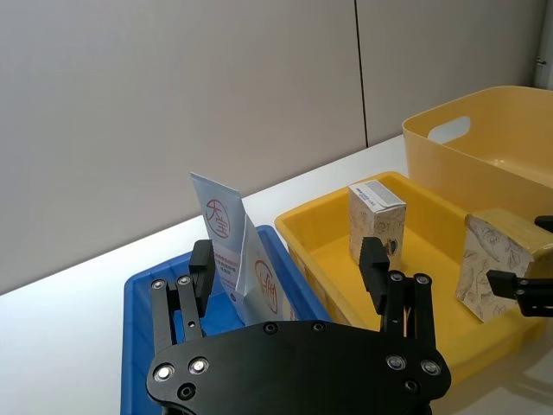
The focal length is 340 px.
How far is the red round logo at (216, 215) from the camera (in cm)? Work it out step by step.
Physical span ≈ 3.5 cm
Endpoints: (211, 199), (224, 238)
Span in pixels = √((224 − 211)² + (238 − 199)²) = 41 px
Depth = focal length × physical span ÷ span in pixels = 340 × 3.5 ÷ 41 = 29.0 cm
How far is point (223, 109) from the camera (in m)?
0.53
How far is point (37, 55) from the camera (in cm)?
40.9
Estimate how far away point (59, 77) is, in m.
0.43
